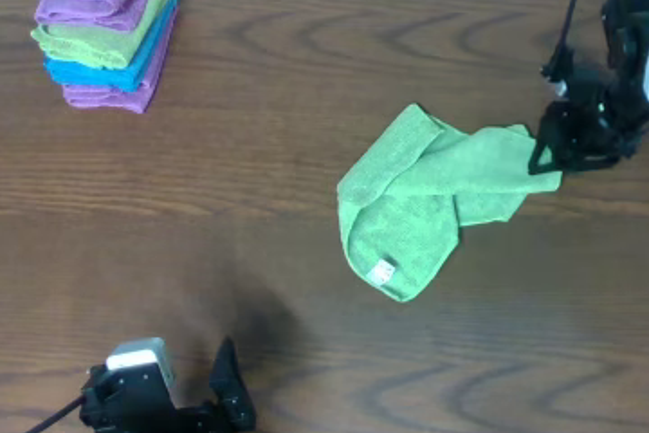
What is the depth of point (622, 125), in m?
0.84
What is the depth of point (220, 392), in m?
0.72
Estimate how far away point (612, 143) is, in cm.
87.1
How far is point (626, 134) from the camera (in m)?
0.86
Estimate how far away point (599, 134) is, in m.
0.86
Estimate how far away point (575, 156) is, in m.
0.88
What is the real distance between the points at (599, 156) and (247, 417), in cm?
45.2
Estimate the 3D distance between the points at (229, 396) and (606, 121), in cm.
45.9
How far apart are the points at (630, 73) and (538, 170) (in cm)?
20.3
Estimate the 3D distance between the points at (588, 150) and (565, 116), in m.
0.04
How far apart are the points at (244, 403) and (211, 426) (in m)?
0.04
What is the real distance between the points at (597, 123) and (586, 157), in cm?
4.1
